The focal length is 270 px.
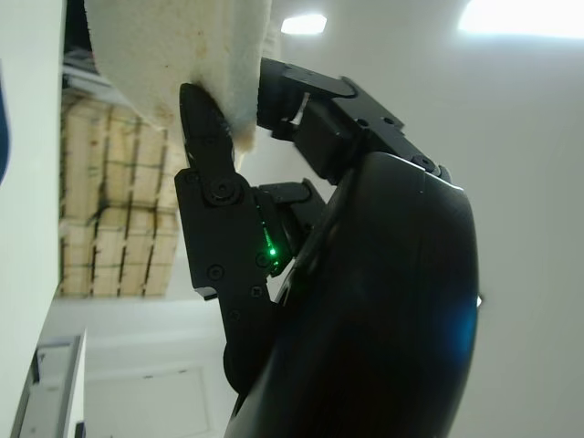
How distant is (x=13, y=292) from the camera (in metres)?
0.32

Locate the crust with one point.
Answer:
[178,55]

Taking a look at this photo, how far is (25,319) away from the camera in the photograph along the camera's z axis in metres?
0.38

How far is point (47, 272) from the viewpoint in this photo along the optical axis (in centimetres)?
50.4

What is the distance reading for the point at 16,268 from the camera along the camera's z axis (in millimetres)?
319

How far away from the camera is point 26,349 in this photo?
0.40 m
